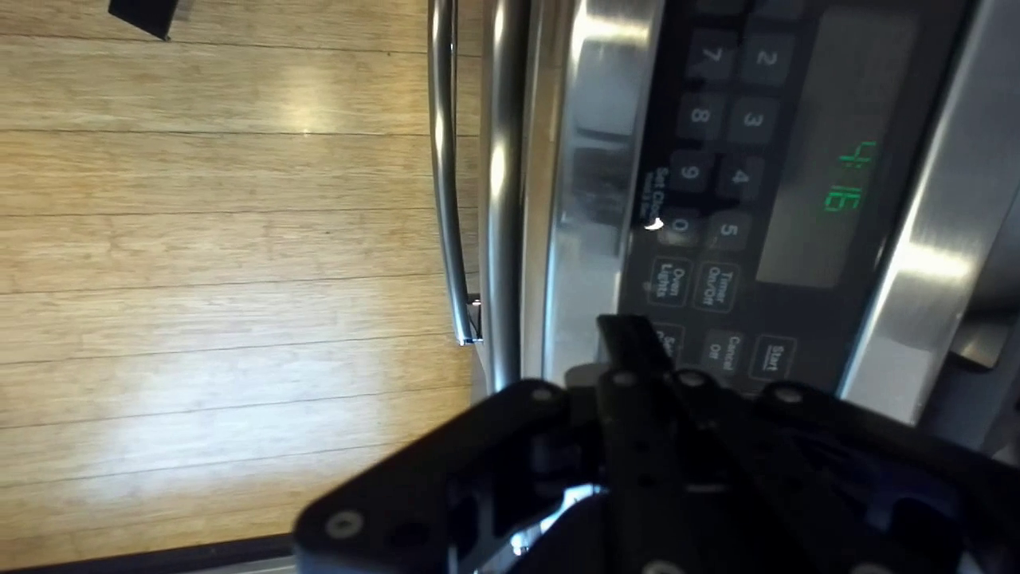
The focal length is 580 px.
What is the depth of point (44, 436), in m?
1.15
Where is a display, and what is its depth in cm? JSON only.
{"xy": [865, 37], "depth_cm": 18.0}
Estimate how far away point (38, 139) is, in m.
0.92
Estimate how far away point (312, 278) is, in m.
1.12
